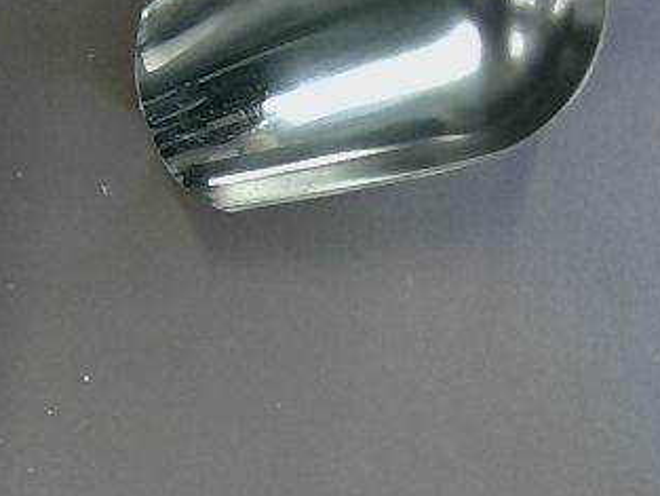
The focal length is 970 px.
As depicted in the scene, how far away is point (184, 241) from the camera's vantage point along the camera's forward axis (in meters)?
0.33

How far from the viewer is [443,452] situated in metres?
0.34

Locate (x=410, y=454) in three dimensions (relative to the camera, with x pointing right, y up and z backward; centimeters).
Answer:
(2.8, -7.3, -34.0)

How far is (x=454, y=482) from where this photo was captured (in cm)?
34.3

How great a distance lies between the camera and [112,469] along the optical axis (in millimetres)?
324

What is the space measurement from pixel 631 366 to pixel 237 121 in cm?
16.6

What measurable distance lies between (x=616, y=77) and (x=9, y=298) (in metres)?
0.22

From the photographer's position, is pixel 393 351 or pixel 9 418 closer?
pixel 9 418

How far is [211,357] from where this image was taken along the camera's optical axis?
13.01 inches

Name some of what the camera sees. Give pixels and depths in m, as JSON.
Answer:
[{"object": "metal scoop", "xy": [378, 30], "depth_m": 0.317}]

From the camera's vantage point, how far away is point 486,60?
319 mm

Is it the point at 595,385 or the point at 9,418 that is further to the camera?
the point at 595,385

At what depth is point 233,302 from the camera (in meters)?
0.33

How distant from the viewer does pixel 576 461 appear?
35.0 centimetres

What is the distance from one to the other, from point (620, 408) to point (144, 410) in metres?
0.17

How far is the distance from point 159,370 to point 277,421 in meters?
0.04

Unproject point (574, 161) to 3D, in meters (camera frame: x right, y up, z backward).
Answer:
(0.087, 0.030, -0.352)
